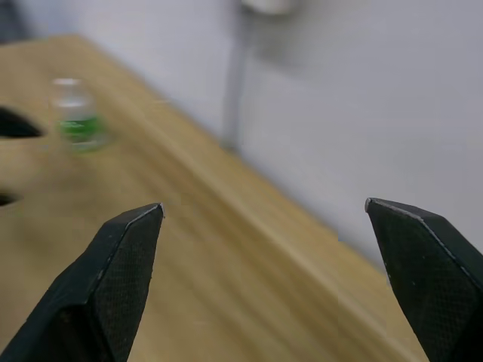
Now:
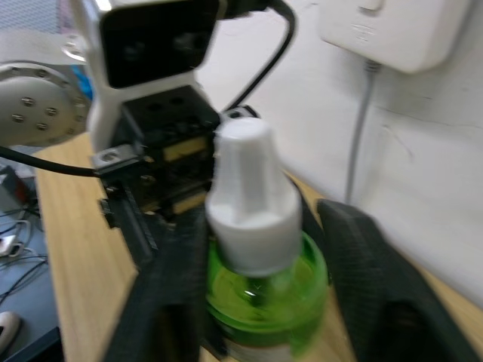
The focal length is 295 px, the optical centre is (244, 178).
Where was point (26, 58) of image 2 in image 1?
out of view
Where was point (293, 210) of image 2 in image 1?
moved
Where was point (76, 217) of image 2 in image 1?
out of view
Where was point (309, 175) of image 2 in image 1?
[200, 114]
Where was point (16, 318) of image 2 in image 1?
out of view
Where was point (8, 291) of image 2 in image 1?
out of view
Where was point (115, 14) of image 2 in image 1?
out of view
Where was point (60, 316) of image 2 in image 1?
out of view
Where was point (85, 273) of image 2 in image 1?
out of view
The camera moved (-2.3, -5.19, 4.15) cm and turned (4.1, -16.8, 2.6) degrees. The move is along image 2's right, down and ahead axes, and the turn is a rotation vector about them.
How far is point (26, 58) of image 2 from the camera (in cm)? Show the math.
Match in image 1: out of view, so can't triangulate
Depth ≈ 15.5 cm
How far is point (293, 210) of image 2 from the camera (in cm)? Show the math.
Match in image 1: it moved, so can't triangulate
Depth ≈ 7.8 cm
